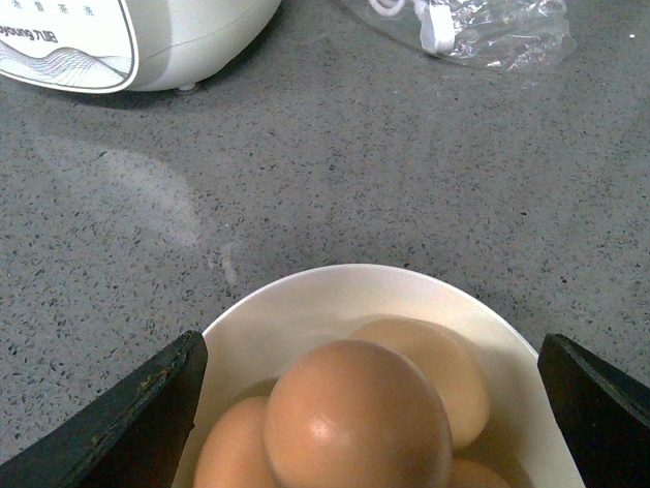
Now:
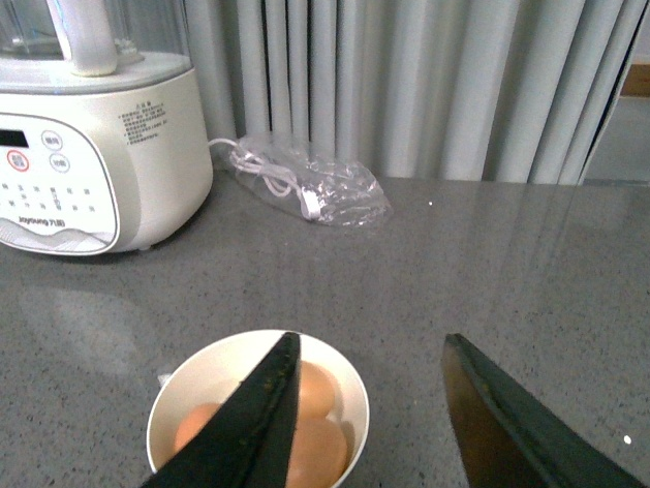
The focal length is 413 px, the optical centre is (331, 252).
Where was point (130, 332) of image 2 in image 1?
[159, 222]
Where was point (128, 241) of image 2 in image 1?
[158, 74]
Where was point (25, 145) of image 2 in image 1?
out of view
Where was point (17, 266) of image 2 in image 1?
[18, 104]
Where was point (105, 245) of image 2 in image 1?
[123, 79]
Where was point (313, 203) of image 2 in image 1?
[445, 25]
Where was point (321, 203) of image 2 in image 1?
[458, 25]
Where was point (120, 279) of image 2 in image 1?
[151, 134]
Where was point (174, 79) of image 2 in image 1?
out of view
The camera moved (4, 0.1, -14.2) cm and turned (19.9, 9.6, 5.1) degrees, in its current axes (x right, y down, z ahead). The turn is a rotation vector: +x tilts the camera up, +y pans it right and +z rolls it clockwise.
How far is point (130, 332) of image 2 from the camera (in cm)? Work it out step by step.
Same point in image 1: (159, 222)
Lens distortion: small
Without the rotation = (159, 222) rotated by (-19.9, -9.6, -5.1) degrees = (65, 394)
Disparity in x = 65 - 130 = -65 px
Pixels from centre = 65 - 331 = -266 px
Depth = (focal length × move right - pixels from centre × move ahead) / disparity = (413 × 4 - (-266) × (-14.2)) / (-65) = (1652 - 3777.2) / (-65) = -2125.2 / (-65) = 32.7 cm
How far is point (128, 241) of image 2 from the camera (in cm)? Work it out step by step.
Same point in image 1: (158, 74)
Lens distortion: small
Without the rotation = (158, 74) rotated by (-19.9, -9.6, -5.1) degrees = (78, 238)
Disparity in x = 78 - 128 = -50 px
Pixels from centre = 78 - 331 = -253 px
Depth = (focal length × move right - pixels from centre × move ahead) / disparity = (413 × 4 - (-253) × (-14.2)) / (-50) = (1652 - 3592.6) / (-50) = -1940.6 / (-50) = 38.8 cm
